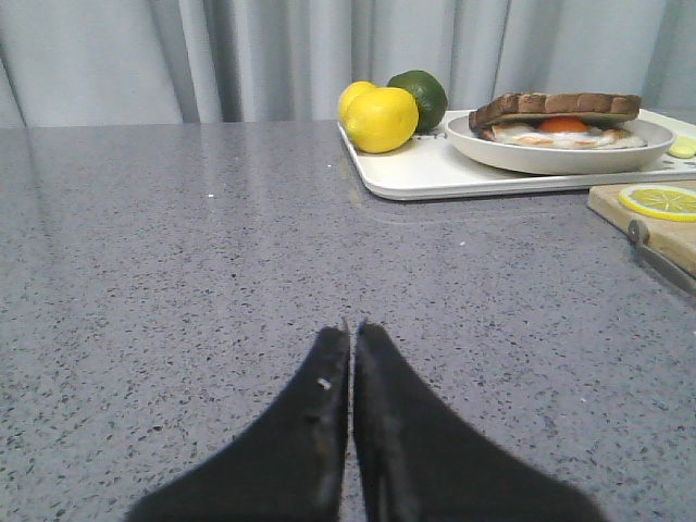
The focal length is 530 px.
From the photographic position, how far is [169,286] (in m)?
0.30

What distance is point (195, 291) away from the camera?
0.30m

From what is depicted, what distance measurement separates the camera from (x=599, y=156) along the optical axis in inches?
16.51

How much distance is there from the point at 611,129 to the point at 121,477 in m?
0.48

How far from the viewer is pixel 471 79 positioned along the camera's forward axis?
71.0 cm

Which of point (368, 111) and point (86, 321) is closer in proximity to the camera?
point (86, 321)

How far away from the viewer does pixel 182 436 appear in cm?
20.2

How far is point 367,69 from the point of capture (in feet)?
2.34

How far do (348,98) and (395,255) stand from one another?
0.29m

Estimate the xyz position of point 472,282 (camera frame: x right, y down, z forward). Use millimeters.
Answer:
(70, 26, 303)

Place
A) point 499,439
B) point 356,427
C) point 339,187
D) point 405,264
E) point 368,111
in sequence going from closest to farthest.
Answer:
point 356,427
point 499,439
point 405,264
point 339,187
point 368,111

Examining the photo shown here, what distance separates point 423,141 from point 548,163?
17.4cm

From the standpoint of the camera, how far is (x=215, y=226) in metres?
0.38

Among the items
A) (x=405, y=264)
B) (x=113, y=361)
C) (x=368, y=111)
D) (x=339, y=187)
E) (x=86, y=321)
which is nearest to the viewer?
(x=113, y=361)

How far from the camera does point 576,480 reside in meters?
0.18

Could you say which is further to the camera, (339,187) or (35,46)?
(35,46)

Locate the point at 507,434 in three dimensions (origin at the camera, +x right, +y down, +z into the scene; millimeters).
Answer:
(59, 74, 200)

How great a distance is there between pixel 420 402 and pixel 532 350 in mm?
179

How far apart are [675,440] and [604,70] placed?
0.67m

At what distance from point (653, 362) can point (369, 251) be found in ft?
0.54

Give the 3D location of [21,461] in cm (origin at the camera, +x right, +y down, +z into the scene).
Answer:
(-11.8, 8.1, 19.3)

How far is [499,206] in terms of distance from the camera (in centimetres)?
40.9

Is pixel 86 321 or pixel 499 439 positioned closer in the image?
pixel 499 439
